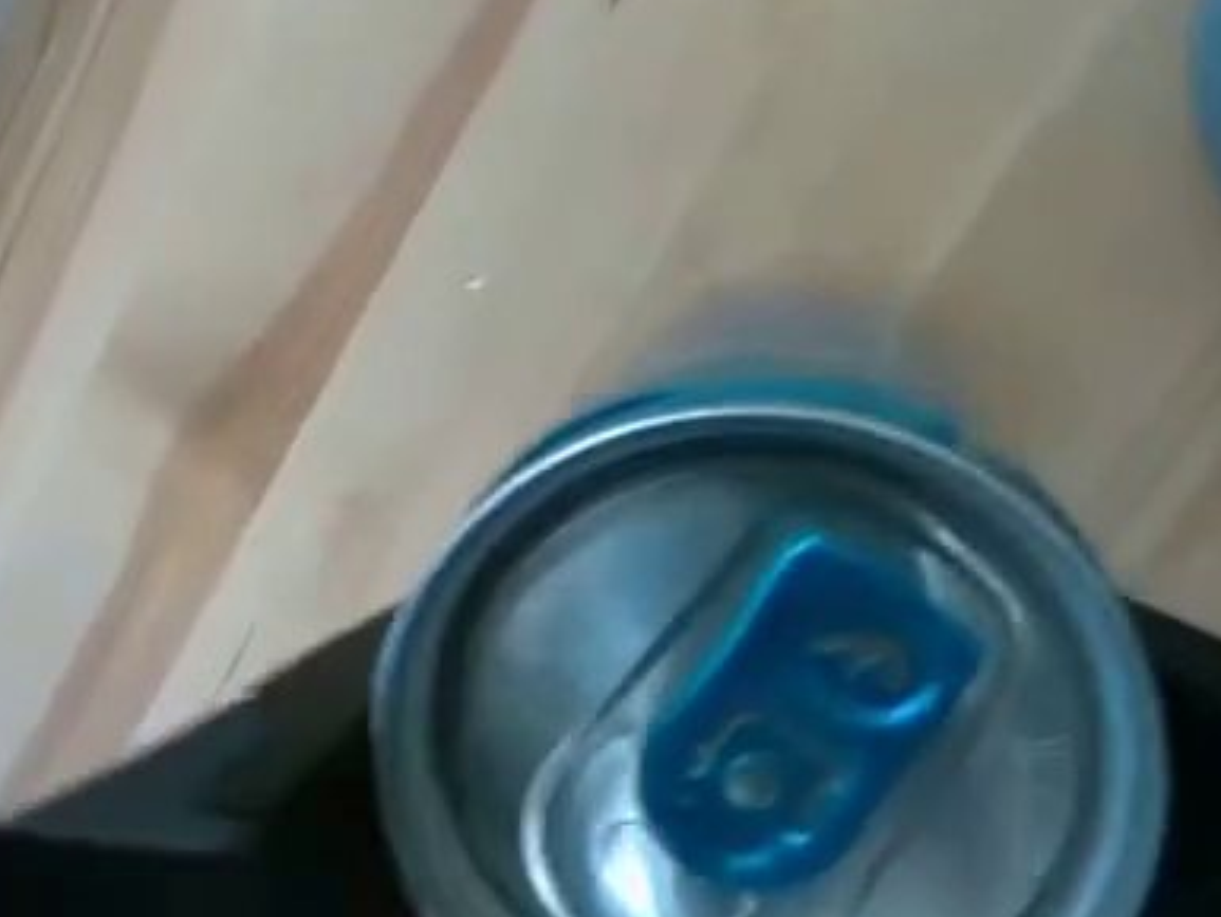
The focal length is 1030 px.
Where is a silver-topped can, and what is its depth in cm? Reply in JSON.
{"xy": [765, 699], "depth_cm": 6.6}
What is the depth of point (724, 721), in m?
0.07
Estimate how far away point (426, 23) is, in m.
0.19
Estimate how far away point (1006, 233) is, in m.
0.18
